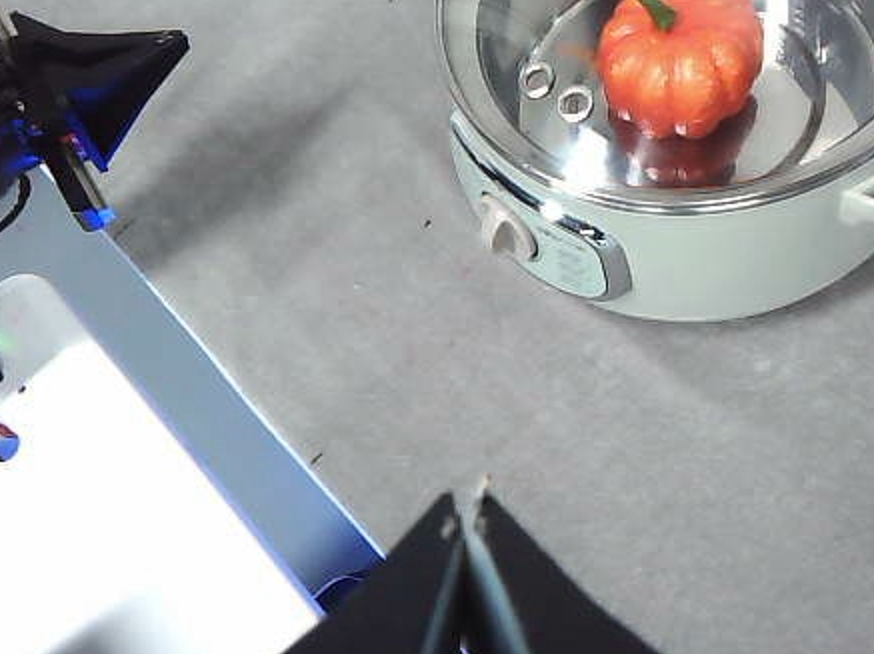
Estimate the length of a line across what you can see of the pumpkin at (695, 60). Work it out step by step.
Real size ≈ 7.9 cm
Endpoints: (598, 59), (760, 62)
Size in pixels = √((760 − 598)² + (62 − 59)²) = 162 px
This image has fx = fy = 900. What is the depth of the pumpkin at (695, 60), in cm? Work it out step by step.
Depth = focal length × real size / size in pixels = 900 × 7.9 / 162 = 43.9 cm
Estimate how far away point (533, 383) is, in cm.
50.2
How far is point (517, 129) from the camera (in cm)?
41.9
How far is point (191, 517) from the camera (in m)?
0.512
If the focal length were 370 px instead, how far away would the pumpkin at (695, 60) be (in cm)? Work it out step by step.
Depth = focal length × real size / size in pixels = 370 × 7.9 / 162 = 18.0 cm
